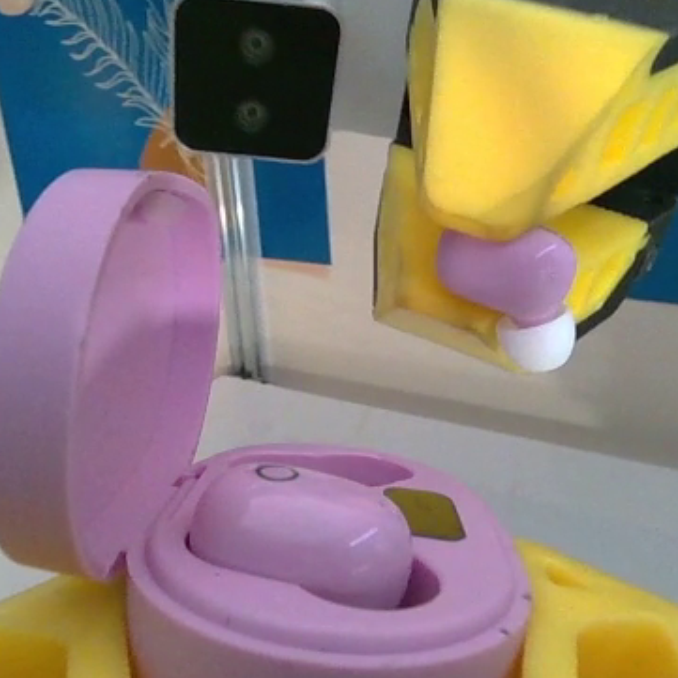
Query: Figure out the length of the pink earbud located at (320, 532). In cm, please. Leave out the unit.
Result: 2.0
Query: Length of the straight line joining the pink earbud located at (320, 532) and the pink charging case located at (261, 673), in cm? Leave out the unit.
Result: 1.3
